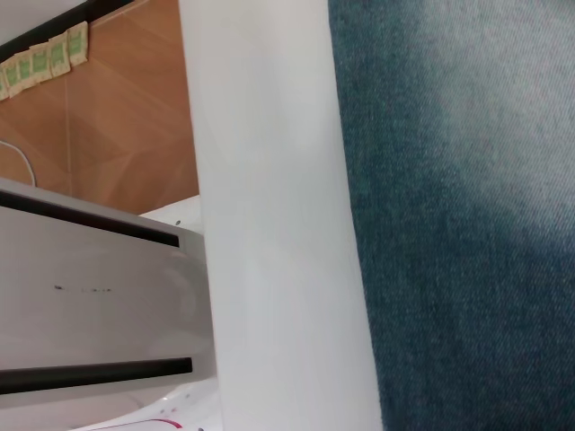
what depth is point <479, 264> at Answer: Somewhere near 21.4cm.
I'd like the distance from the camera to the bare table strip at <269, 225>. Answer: About 25.8cm from the camera.
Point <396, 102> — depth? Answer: The depth is 24.0cm.
